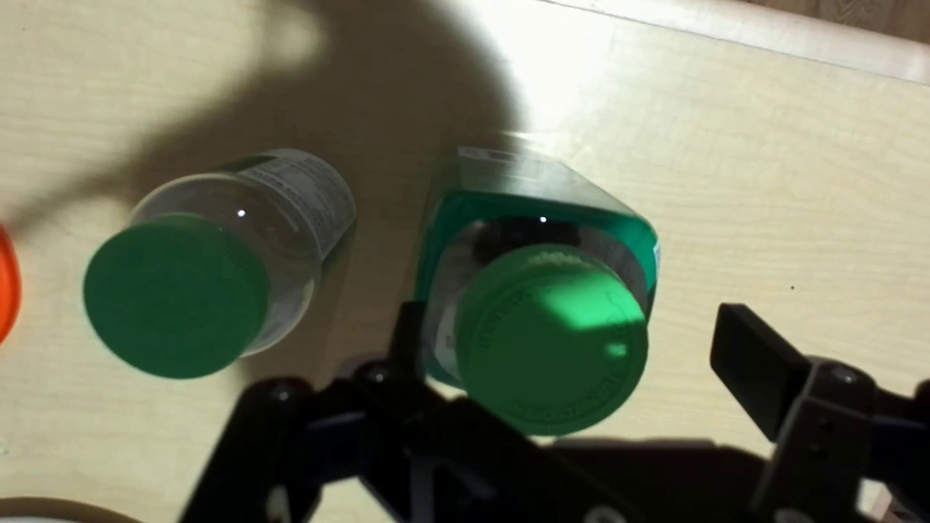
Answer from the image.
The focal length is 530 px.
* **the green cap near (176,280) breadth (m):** 0.057
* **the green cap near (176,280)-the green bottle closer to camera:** green bottle
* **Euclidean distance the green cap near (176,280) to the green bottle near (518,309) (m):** 0.120
